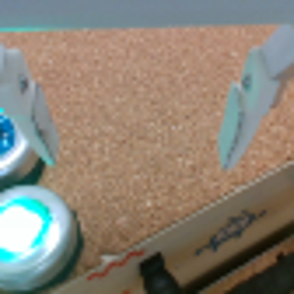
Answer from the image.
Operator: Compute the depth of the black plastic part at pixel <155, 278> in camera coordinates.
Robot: 12 inches
